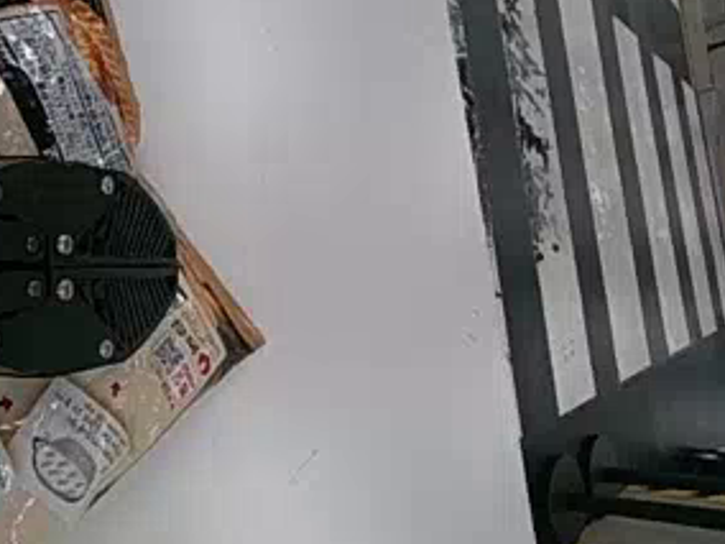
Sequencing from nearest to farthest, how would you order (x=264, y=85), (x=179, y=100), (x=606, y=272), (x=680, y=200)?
(x=179, y=100), (x=264, y=85), (x=606, y=272), (x=680, y=200)

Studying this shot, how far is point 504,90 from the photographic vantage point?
2268mm

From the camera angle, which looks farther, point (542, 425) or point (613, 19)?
point (613, 19)

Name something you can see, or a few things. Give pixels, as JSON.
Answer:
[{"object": "creased bag", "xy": [59, 100]}]

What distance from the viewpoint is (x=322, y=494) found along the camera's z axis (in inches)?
11.37

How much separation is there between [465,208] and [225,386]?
0.25m

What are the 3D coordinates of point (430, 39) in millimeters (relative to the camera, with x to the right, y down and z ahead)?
(53, -183, 434)

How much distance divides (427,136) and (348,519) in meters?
0.27

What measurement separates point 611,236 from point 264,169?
3011 mm

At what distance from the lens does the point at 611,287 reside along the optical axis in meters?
2.86

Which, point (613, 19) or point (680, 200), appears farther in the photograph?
point (680, 200)

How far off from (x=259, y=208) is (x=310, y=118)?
2.84 inches

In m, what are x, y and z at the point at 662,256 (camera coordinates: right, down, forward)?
(1.967, -0.103, 3.675)

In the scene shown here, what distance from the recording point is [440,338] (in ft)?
1.26

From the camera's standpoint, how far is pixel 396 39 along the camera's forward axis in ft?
1.31

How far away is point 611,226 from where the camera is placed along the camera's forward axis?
9.811ft

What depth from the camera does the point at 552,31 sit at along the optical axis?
2780mm

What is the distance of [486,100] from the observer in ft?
7.02
